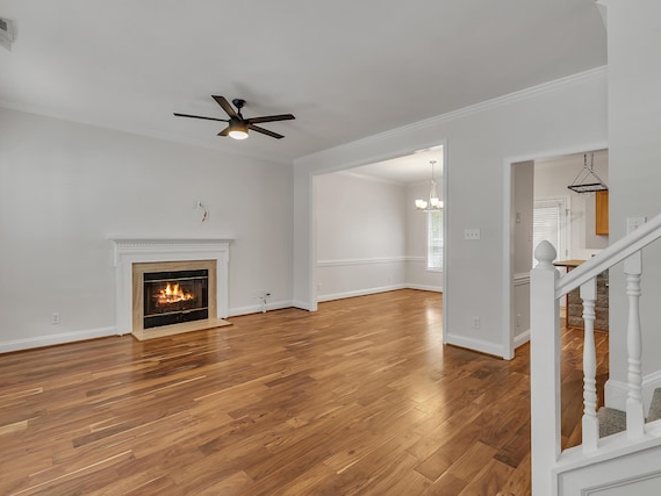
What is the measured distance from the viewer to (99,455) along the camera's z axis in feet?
6.49

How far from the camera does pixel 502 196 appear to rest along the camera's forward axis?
367 centimetres

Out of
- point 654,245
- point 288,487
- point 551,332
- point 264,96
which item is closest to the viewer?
point 551,332

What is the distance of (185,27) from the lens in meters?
2.41

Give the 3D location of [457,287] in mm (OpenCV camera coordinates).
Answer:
(1495, 469, 4077)

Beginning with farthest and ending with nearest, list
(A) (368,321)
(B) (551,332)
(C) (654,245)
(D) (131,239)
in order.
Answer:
(A) (368,321) → (D) (131,239) → (C) (654,245) → (B) (551,332)

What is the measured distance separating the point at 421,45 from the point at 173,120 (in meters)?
3.09

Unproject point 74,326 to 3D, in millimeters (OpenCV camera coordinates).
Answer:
(-3163, 976, 4119)

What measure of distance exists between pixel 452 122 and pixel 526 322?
8.43 feet

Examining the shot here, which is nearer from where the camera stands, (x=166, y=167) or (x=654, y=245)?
(x=654, y=245)

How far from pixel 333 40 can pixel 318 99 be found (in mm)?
1076

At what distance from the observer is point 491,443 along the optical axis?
2.15 metres

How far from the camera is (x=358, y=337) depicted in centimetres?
445

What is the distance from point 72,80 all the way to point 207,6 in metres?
1.92

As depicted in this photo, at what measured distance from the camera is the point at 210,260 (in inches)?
208

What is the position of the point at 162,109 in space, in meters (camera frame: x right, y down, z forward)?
(-1.96, -1.60, 3.89)

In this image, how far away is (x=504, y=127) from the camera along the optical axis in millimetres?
3655

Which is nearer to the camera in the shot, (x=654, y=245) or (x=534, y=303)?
(x=534, y=303)

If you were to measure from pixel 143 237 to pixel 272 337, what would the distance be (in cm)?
223

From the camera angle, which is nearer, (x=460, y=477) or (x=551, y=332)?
(x=551, y=332)

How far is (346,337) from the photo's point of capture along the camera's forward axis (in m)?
4.44

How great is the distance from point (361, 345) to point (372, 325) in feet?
3.18

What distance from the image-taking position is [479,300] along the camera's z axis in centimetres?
389
